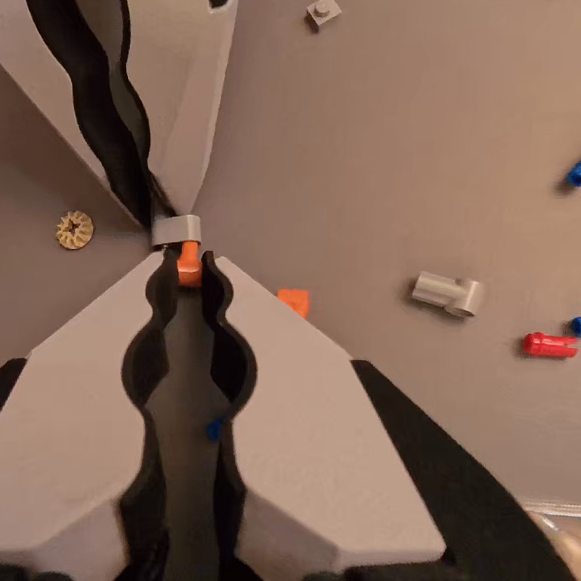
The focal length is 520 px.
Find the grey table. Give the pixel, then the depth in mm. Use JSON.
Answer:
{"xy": [446, 121], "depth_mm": 159}

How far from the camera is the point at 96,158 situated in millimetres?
131

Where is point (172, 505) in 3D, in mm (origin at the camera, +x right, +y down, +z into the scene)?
(-34, 59, 139)

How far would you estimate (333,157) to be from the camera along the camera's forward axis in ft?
0.525

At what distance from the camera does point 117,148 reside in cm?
13.6

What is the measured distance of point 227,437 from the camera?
78mm

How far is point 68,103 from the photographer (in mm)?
122

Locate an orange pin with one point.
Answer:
[188,268]

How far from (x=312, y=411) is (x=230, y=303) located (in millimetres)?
33

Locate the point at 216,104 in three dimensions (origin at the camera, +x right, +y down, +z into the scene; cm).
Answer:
(-2.0, -4.5, 12.7)

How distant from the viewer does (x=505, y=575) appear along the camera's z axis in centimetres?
6.7

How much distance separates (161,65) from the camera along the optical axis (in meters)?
0.114

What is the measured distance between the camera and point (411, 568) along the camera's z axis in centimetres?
6.5
